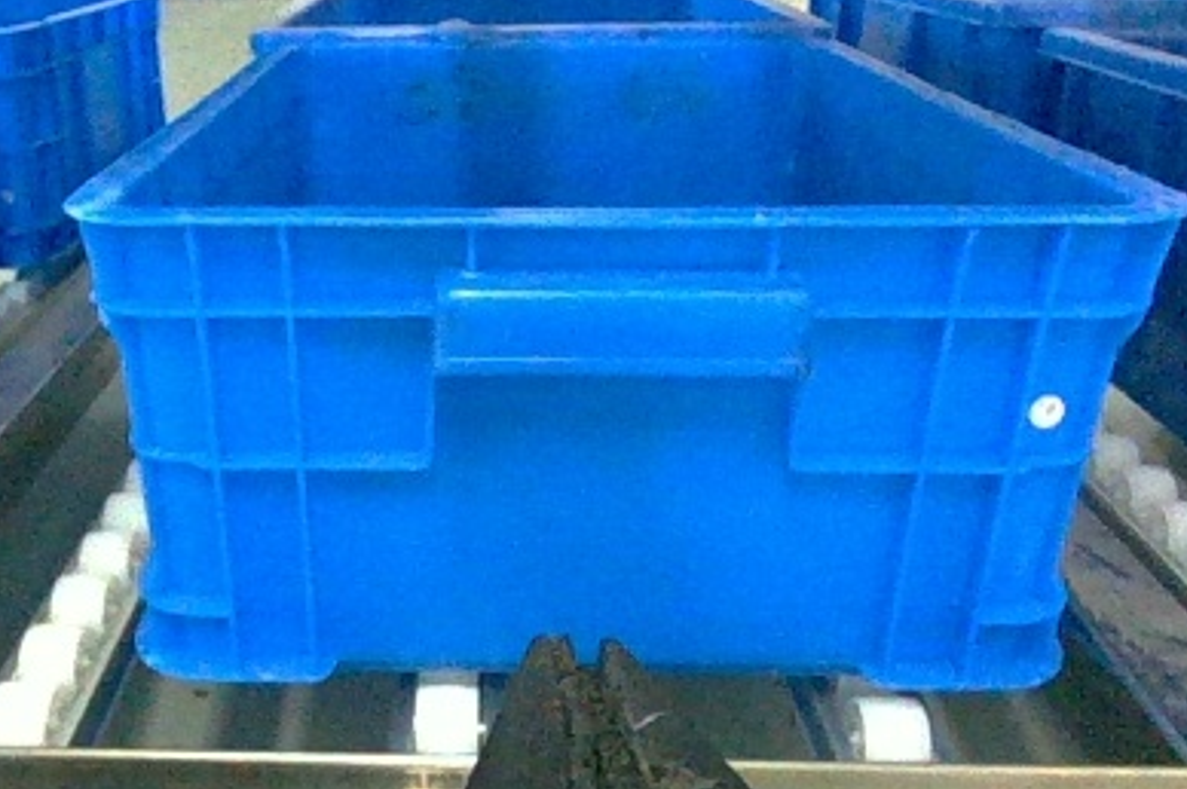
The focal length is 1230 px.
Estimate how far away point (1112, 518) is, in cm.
56.6
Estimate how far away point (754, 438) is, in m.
0.37
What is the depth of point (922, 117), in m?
0.53
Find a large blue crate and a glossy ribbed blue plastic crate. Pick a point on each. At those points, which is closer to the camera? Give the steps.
Large blue crate: at (686, 344), depth ≈ 33.8 cm
Glossy ribbed blue plastic crate: at (59, 96), depth ≈ 87.9 cm
Depths: 33.8 < 87.9
Closer to the camera: large blue crate
